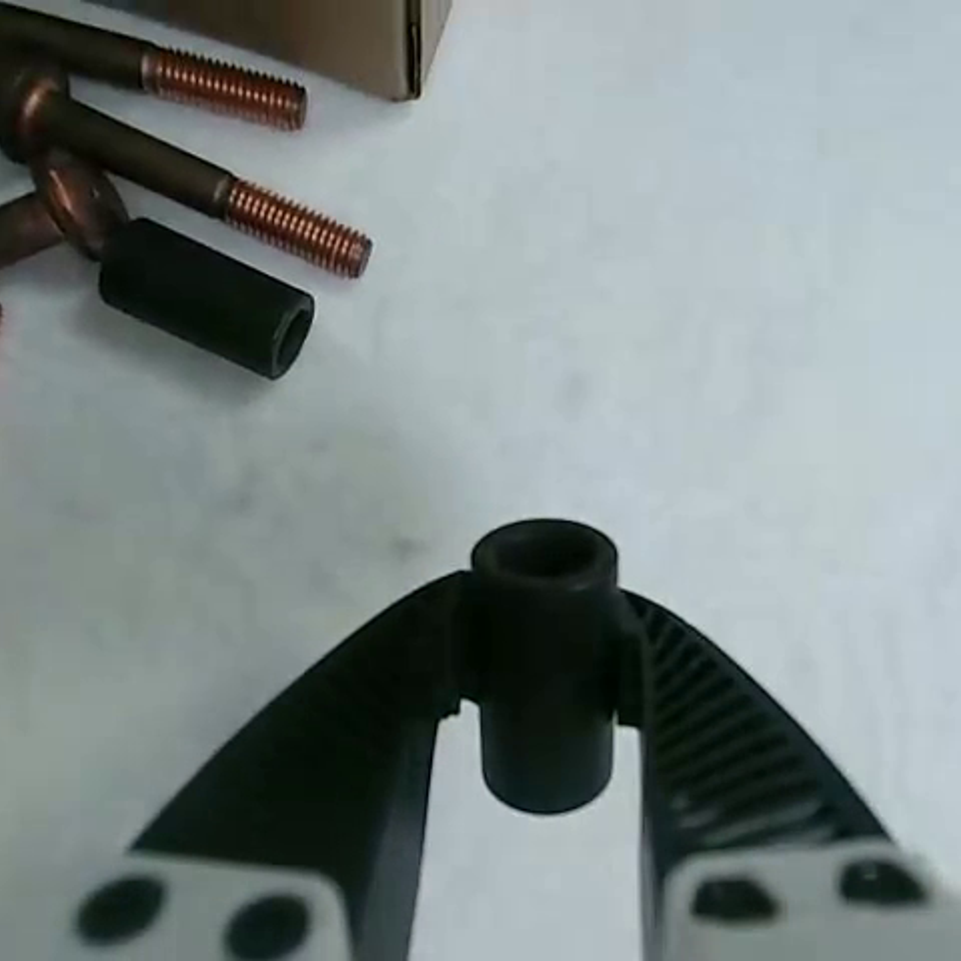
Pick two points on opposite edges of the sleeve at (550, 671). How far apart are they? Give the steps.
Real size ≈ 4.0 cm
Edge pixels: (548, 814), (554, 519)
Apparent size = √((554 - 548)² + (814 - 519)²) = 295 px
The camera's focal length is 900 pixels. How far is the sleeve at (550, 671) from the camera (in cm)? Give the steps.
Distance = focal length · real size / apparent size = 900 · 4.0 / 295 = 12.2 cm
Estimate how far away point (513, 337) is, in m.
0.182
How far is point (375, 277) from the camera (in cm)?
18.0
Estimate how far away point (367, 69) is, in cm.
17.9
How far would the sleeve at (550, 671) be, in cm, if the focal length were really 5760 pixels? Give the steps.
Distance = focal length · real size / apparent size = 5760 · 4.0 / 295 = 78.1 cm
